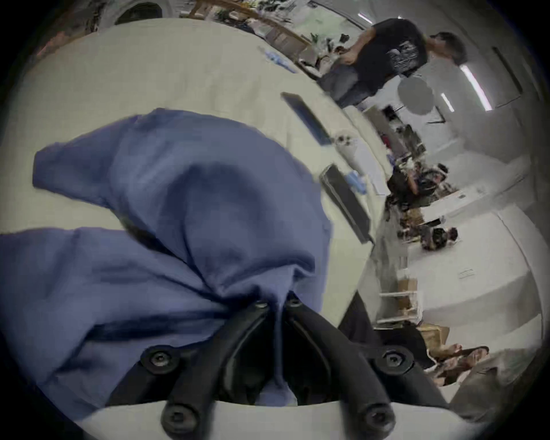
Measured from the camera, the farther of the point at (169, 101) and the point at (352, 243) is the point at (352, 243).
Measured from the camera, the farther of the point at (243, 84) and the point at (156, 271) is the point at (243, 84).
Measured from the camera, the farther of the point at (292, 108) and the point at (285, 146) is the point at (292, 108).
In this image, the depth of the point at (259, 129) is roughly 8.5 inches.
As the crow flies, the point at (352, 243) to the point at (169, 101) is 14.1 inches.
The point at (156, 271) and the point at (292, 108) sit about 14.5 inches from each other.
